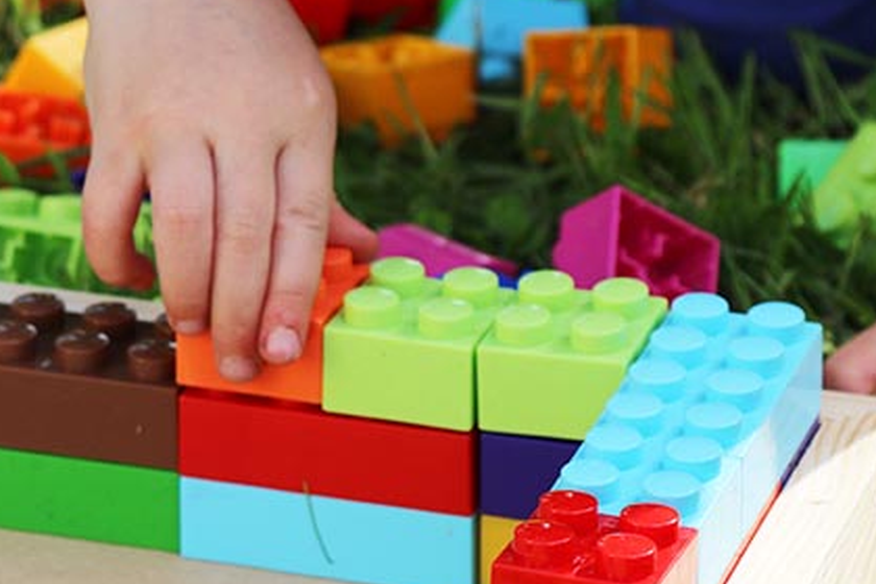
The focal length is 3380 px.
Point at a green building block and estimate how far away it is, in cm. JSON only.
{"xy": [40, 493], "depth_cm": 73.1}
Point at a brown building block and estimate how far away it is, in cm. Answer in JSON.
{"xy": [38, 378], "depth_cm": 72.0}
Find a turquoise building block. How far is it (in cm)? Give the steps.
Location: (330, 537)
Edges: (182, 514), (476, 560)
Apparent span = sqrt((476 - 182)^2 + (560 - 514)^2) = 298 px
Physical span ≈ 6.3 cm
Distance from the camera = focal length * physical span / apparent span = 3380 * 6.3 / 298 = 71.5 cm
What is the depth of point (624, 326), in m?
0.704
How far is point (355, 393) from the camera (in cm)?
70.7
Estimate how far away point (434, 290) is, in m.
0.722
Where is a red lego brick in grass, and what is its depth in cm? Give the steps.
Location: (328, 453)
Edges: (180, 428), (476, 478)
Apparent span = sqrt((476 - 180)^2 + (478 - 428)^2) = 300 px
Physical span ≈ 6.3 cm
Distance from the camera = focal length * physical span / apparent span = 3380 * 6.3 / 300 = 71.0 cm
